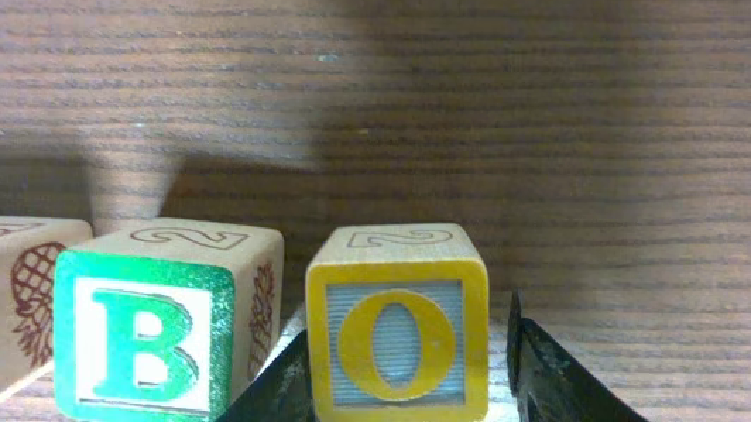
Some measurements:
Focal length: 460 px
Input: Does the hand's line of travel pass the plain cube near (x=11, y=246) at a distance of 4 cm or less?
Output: No
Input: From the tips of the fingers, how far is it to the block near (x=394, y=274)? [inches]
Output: 1.2
